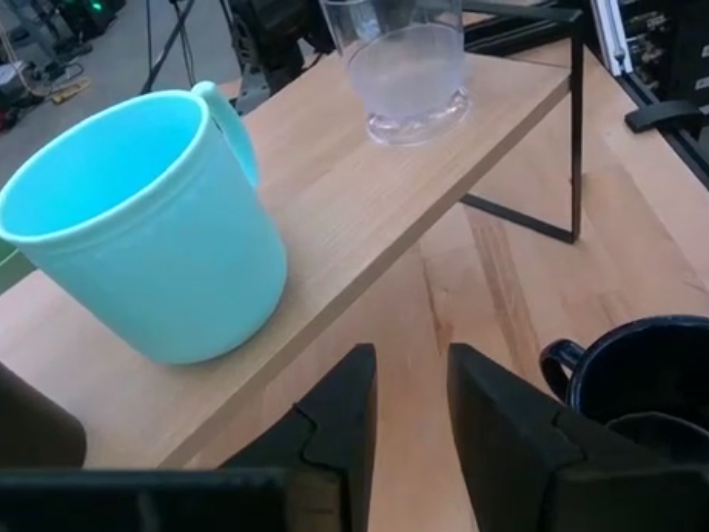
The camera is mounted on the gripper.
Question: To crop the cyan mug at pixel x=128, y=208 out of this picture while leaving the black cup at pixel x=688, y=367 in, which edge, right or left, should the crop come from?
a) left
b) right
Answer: a

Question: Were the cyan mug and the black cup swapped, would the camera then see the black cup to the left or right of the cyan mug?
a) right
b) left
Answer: b

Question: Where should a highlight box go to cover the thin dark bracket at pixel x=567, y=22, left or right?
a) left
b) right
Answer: b

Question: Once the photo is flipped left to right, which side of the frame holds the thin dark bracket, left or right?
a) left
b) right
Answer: a

